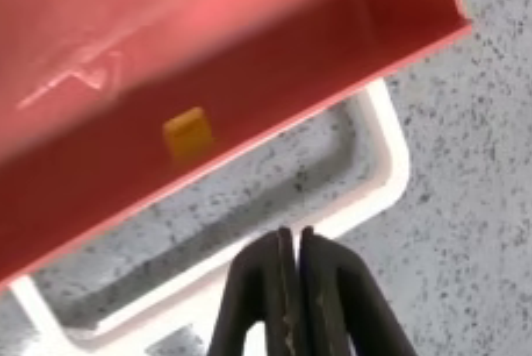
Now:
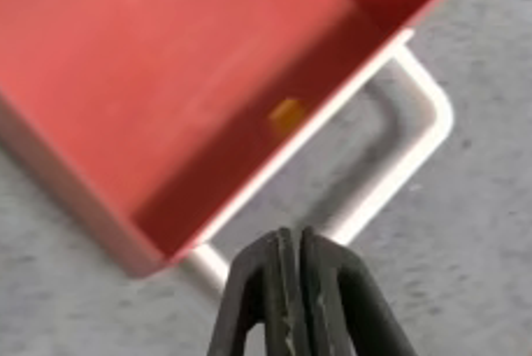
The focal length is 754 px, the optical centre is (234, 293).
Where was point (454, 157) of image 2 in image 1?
[404, 210]
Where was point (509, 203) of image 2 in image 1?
[447, 282]
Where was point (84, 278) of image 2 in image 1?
out of view
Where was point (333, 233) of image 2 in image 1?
[199, 292]
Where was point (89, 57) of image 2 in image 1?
out of view
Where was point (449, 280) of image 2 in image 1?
hidden
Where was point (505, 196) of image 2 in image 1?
[445, 272]
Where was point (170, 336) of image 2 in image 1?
out of view
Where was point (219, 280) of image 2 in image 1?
[47, 295]
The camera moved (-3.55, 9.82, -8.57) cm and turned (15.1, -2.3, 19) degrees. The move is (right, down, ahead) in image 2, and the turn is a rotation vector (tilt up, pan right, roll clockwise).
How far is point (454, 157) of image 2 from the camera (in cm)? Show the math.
Match in image 1: (404, 210)
Lens distortion: small
With the camera's turn undone = (404, 210) rotated by (-15.1, 2.3, -19) degrees = (431, 350)
Disparity in y = 350 - 157 = 193 px
Pixels from centre = 350 - 293 = 57 px
Depth = (focal length * move down - pixels from centre * move ahead) / disparity = (754 * 9.82 - 57 * (-8.57)) / 193 = (7404.28 - (-488.49)) / 193 = 7892.77 / 193 = 40.9 cm
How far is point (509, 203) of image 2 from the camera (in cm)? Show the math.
Match in image 1: (447, 282)
Lens distortion: small
With the camera's turn undone = (447, 282) rotated by (-15.1, 2.3, -19) degrees = (502, 405)
Disparity in y = 405 - 203 = 202 px
Pixels from centre = 405 - 293 = 112 px
Depth = (focal length * move down - pixels from centre * move ahead) / disparity = (754 * 9.82 - 112 * (-8.57)) / 202 = (7404.28 - (-959.84)) / 202 = 8364.12 / 202 = 41.4 cm
